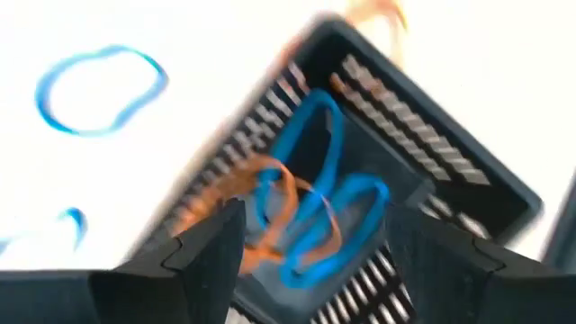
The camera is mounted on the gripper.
The distance from the camera to the black bin at 468,180 is five inches.
With the gripper as reference, the black bin at 468,180 sits to the right.
